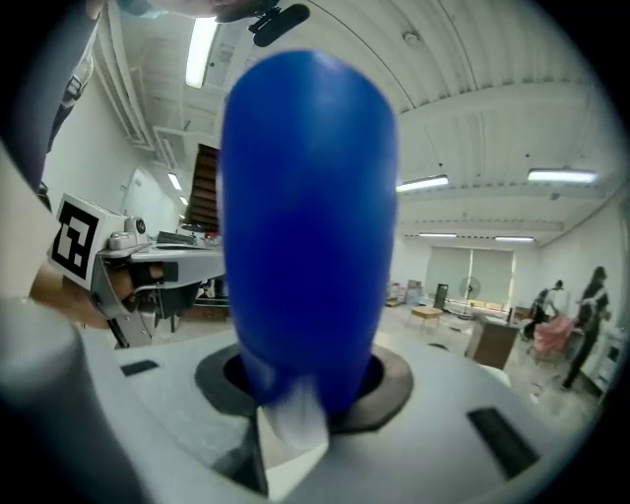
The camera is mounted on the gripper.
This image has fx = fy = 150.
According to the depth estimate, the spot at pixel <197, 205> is 9.5 ft from the camera.
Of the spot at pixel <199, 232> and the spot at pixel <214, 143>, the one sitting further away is the spot at pixel <199, 232>.
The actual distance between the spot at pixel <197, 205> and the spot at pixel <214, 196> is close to 1.7 ft.
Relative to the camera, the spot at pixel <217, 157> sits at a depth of 7.2 ft.
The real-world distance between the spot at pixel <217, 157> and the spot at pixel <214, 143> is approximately 1.6 ft.
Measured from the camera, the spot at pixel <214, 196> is 9.2 ft away.
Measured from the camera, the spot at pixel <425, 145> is 4.6 ft away.
